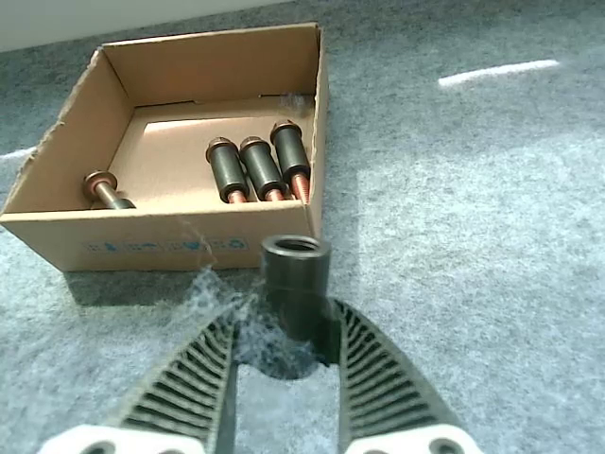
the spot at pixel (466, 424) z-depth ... 0.175 m
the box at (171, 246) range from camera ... 0.217 m
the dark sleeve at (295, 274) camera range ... 0.105 m
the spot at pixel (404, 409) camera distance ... 0.085 m
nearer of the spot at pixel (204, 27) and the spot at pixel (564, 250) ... the spot at pixel (564, 250)
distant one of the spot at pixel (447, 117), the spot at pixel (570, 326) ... the spot at pixel (447, 117)
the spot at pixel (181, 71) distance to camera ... 0.305 m
